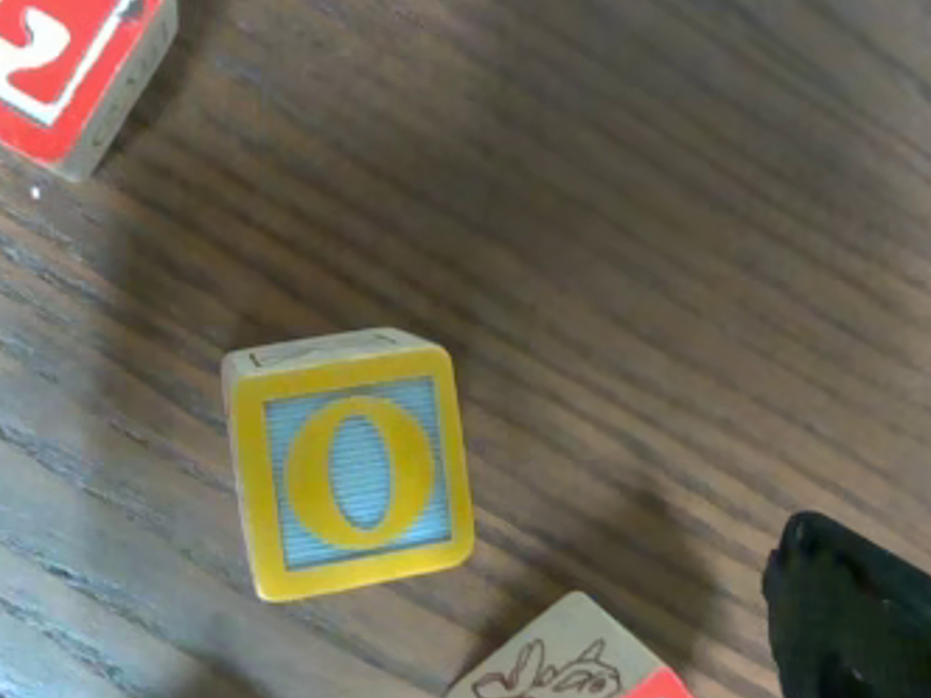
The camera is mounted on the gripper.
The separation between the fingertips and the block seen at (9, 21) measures 3.0 in.
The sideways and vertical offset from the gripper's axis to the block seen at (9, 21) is 1.6 in to the left and 1.9 in up.
